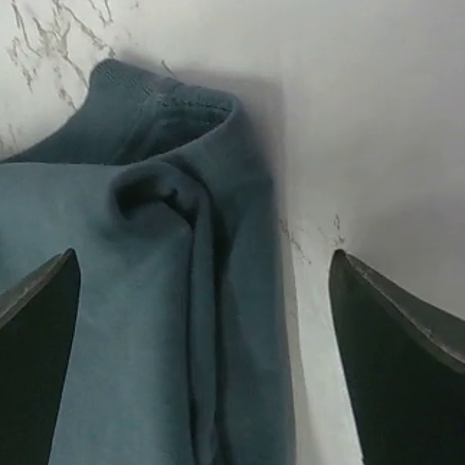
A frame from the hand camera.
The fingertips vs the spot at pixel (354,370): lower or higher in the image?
Higher.
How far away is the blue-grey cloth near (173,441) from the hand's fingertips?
5.9cm.
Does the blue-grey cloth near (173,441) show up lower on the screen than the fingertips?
Yes.
